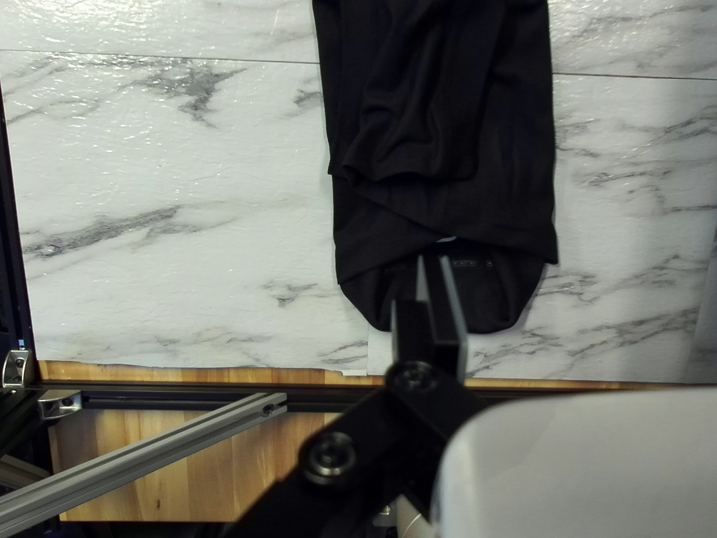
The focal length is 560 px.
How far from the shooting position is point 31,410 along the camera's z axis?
1.609ft

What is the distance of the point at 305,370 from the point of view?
52.6cm

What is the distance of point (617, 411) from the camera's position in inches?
3.02

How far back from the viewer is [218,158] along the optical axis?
472 mm

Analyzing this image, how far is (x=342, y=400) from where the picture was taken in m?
0.53

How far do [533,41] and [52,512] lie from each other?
49.2 cm

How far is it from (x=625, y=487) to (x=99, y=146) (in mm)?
490

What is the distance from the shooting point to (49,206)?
1.577 feet

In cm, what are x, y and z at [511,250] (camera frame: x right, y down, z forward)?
(13.0, -1.6, 47.1)

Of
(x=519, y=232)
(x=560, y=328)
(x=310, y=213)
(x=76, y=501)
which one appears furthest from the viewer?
(x=560, y=328)

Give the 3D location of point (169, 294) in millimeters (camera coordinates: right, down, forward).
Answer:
(-169, 23, 503)

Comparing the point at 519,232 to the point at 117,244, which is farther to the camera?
the point at 117,244

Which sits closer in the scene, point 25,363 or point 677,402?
point 677,402

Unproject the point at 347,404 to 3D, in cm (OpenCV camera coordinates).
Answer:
(-1.0, 12.8, 52.7)

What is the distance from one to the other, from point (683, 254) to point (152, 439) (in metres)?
0.48

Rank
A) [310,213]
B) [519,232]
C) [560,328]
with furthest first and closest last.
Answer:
1. [560,328]
2. [310,213]
3. [519,232]

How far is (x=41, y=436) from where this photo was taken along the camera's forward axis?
54.6 cm

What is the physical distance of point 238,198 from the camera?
0.48 metres

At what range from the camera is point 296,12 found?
442 mm

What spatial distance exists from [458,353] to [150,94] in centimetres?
42.6

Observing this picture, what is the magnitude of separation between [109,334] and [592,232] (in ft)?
1.47

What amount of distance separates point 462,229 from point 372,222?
7.5 centimetres

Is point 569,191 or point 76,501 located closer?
point 76,501
